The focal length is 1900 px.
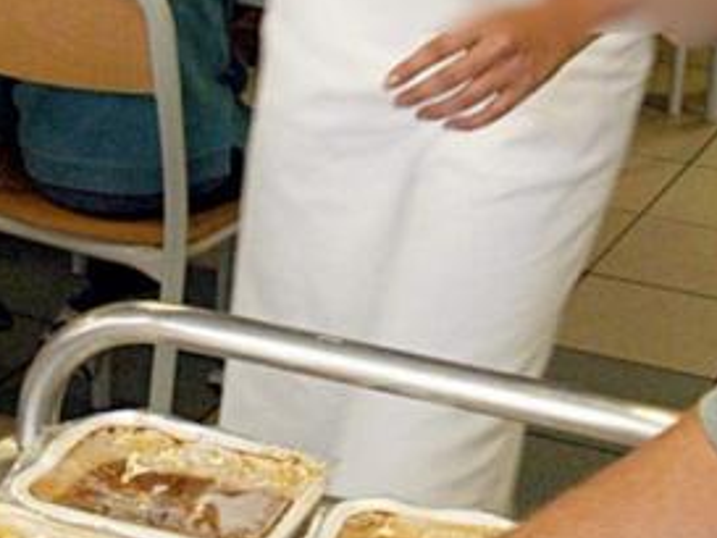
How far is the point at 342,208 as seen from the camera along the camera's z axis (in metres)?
1.58

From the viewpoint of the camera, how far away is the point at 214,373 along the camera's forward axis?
109 inches

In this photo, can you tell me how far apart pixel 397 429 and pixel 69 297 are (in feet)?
4.74

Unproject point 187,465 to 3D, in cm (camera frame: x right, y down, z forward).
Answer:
(-11, 12, 119)

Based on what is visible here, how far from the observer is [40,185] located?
2351 millimetres

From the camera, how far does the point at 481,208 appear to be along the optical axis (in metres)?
1.53

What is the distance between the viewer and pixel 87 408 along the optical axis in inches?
106

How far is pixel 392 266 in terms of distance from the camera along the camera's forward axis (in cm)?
159

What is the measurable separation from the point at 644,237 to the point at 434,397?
244 cm

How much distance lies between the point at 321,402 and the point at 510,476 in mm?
183

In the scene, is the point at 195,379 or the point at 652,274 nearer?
the point at 195,379

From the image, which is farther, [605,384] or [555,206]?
[605,384]

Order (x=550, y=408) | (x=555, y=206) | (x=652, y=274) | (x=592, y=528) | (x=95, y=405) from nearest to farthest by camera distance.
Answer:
(x=592, y=528) < (x=550, y=408) < (x=555, y=206) < (x=95, y=405) < (x=652, y=274)

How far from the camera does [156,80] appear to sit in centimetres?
207

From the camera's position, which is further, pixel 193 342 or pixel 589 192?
pixel 589 192

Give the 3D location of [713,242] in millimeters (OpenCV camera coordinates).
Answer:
(637, -47, 3463)

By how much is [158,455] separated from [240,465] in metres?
0.05

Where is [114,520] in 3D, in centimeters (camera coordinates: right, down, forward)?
(-14, 15, 112)

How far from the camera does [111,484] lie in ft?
3.83

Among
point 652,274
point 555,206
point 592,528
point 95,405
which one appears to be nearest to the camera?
point 592,528

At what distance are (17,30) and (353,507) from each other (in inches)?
42.3

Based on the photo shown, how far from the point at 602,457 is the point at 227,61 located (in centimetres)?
76

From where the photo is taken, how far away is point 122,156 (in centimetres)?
229
